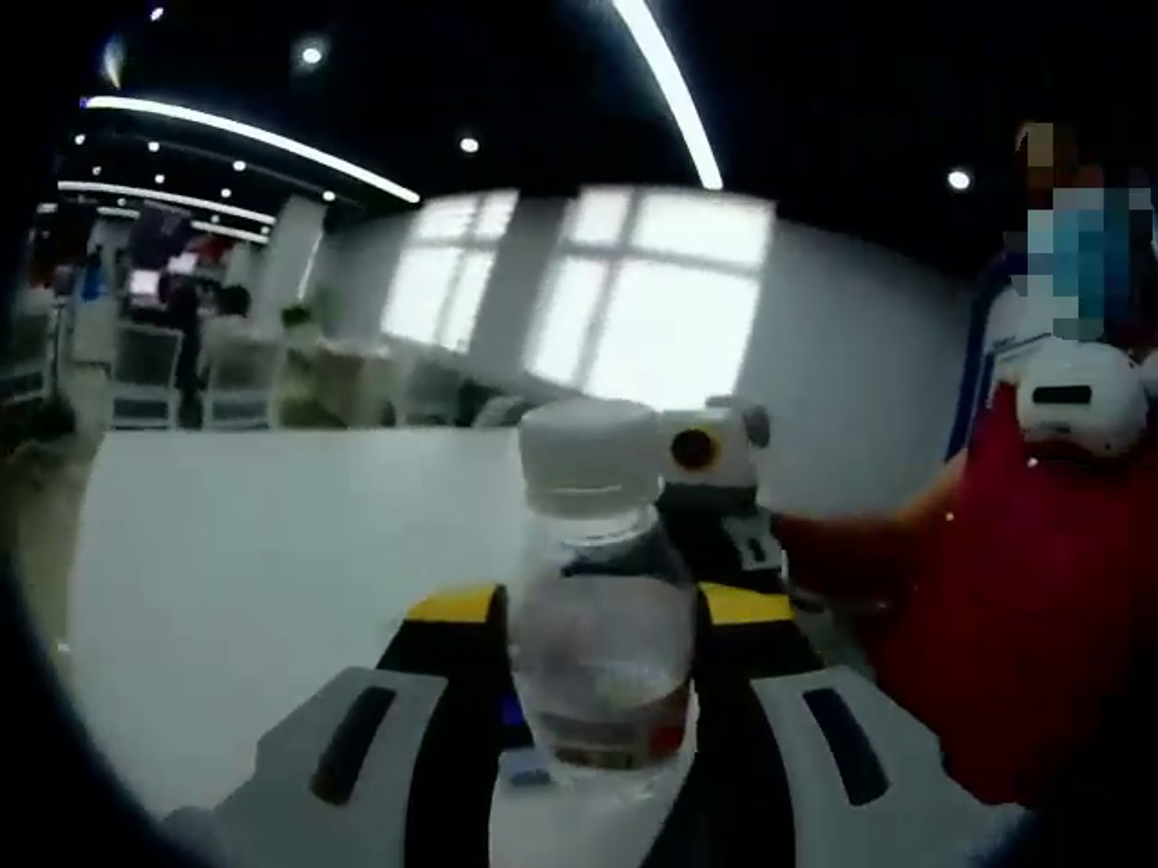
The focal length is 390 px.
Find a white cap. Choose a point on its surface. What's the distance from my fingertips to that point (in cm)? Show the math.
Where the fingertips would meet: pixel (586, 574), depth ≈ 12.4 cm
White cap: pixel (588, 451), depth ≈ 8.3 cm
Ahead = object depth - fingertip depth = 8.3 - 12.4 = -4.1 cm
Right of the fingertips ≈ 0.2 cm
Down from the fingertips ≈ -4.5 cm
Straight-line distance = sqrt(ahead^2 + right^2 + down^2) = sqrt((-4.1)^2 + 0.2^2 + (-4.5)^2) = 6.1 cm
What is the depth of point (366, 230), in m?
4.299
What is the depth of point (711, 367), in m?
2.509
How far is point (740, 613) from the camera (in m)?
0.086
